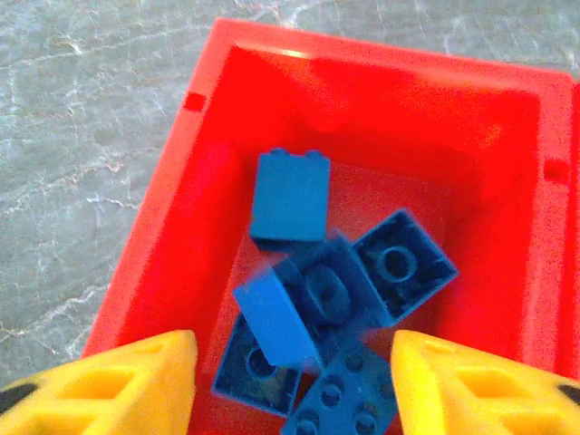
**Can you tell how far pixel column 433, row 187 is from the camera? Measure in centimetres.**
The depth is 17.5 centimetres.

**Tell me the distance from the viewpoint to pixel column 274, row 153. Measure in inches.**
The camera is 6.2 inches from pixel column 274, row 153.

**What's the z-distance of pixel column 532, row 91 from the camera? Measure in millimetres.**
Maybe 109 millimetres.

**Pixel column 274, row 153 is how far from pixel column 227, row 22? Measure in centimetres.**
~5.5 centimetres

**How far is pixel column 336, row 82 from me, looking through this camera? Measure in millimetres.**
Maybe 126 millimetres.

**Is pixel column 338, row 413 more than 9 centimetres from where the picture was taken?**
Yes.

